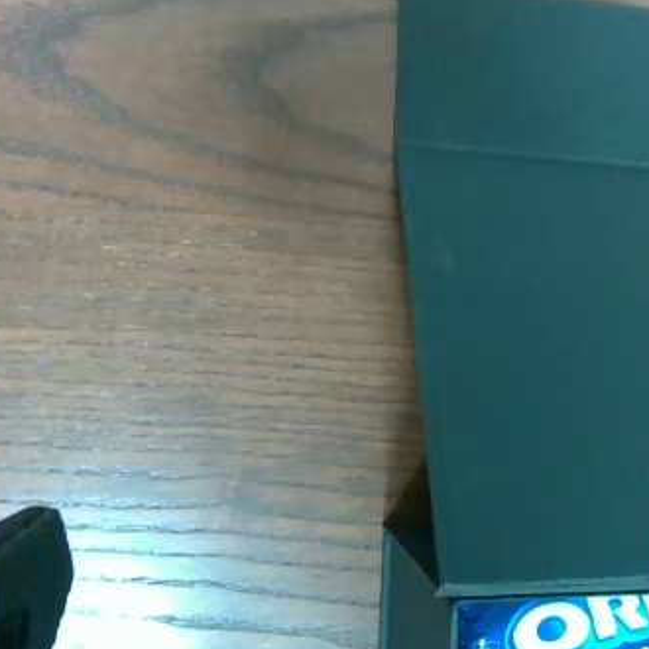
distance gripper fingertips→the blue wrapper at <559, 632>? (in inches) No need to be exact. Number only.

7

